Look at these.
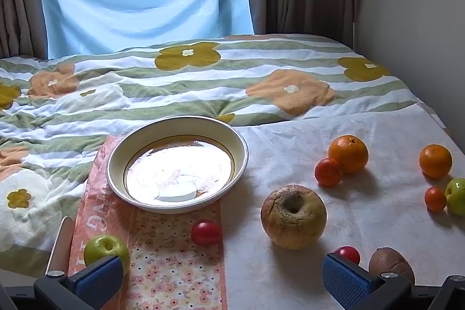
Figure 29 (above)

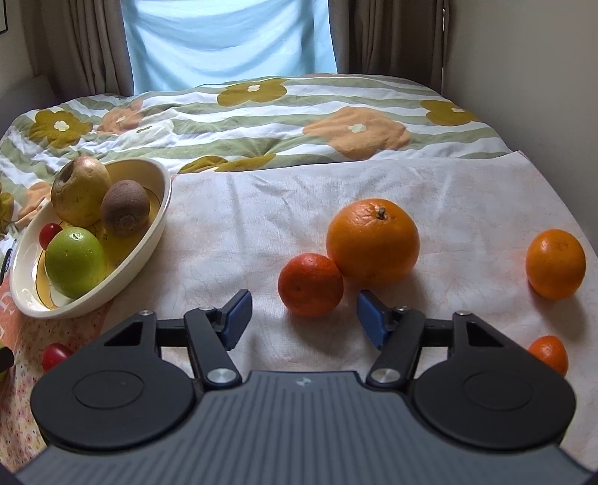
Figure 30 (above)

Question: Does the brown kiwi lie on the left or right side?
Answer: Left

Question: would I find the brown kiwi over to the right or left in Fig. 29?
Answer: Right

